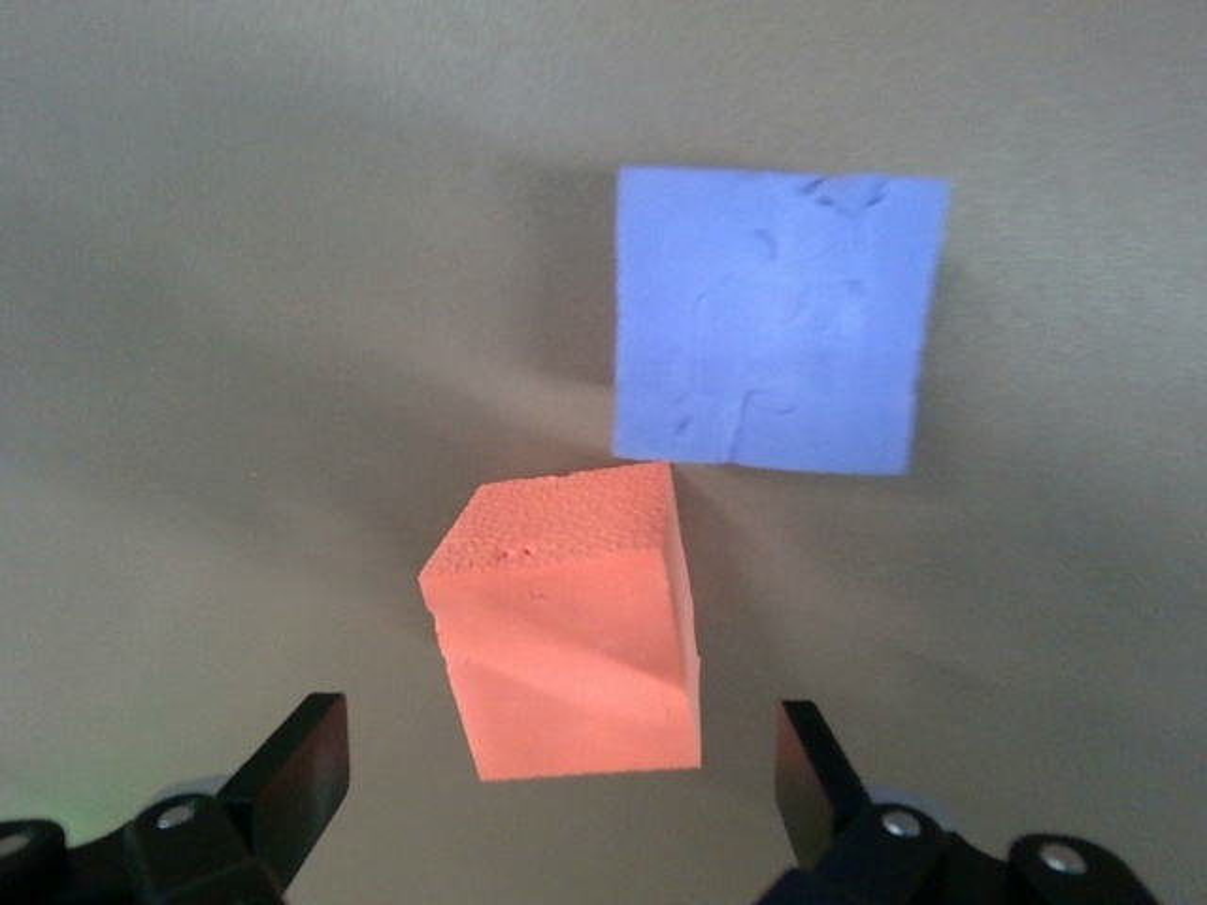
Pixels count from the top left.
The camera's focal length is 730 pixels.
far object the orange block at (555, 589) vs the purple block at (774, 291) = orange block
